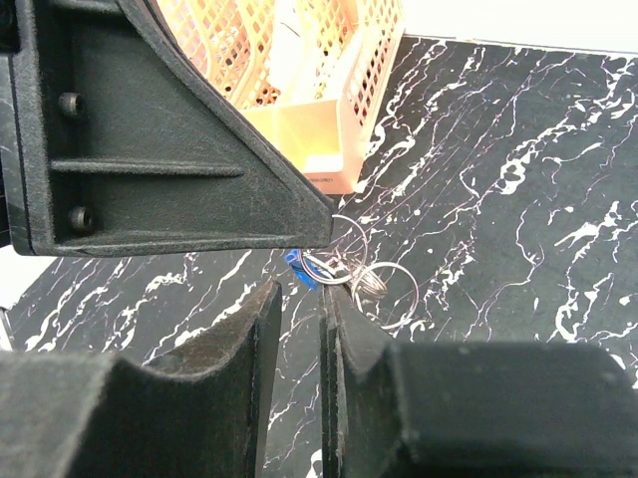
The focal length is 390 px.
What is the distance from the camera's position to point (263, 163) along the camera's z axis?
0.119m

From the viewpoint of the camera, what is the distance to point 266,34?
555mm

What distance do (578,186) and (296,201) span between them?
33.8 centimetres

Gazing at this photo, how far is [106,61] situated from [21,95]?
23 millimetres

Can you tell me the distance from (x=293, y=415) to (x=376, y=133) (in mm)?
340

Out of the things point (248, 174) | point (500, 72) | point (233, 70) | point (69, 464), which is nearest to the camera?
point (69, 464)

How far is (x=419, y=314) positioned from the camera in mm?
354

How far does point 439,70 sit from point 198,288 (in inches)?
16.35

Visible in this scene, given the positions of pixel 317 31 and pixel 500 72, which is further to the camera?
pixel 317 31

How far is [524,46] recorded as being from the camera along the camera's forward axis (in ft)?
1.569

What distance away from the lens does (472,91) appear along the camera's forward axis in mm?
467

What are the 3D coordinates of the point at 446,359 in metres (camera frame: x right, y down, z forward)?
(0.011, 0.010, 0.035)

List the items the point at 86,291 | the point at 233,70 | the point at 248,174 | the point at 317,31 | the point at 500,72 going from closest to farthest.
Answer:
1. the point at 248,174
2. the point at 500,72
3. the point at 317,31
4. the point at 86,291
5. the point at 233,70

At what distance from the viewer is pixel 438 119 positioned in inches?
18.34

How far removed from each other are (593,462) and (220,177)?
10.7 cm

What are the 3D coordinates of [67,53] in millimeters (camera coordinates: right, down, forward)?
(-64, -48, 98)

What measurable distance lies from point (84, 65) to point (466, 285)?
32.5 cm

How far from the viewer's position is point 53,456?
0.096ft

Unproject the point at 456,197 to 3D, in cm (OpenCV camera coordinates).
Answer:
(14.0, -4.6, 40.1)

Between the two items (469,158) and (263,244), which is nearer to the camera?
(263,244)

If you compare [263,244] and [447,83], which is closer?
[263,244]

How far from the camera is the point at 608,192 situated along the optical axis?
34.0 cm

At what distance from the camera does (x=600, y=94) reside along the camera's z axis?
1.292ft
